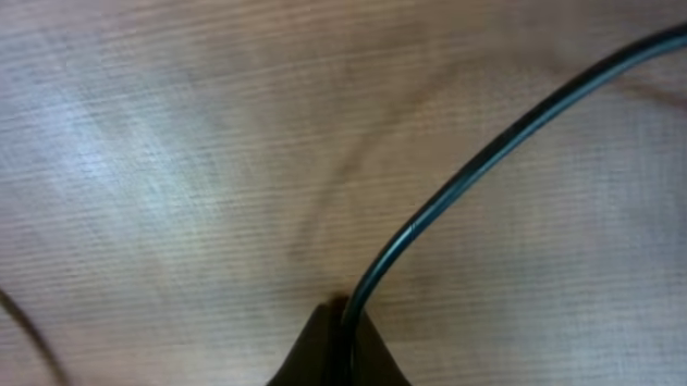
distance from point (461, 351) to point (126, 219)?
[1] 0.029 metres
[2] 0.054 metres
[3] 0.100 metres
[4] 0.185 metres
3

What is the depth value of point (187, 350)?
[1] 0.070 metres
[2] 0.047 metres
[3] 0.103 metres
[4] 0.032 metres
3

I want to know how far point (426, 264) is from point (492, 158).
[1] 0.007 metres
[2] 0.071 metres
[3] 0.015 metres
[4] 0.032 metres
4

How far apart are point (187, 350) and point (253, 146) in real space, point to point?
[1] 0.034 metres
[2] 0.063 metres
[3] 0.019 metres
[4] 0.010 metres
2

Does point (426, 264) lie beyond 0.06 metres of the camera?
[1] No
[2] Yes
2

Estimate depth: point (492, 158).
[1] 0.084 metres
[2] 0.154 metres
1

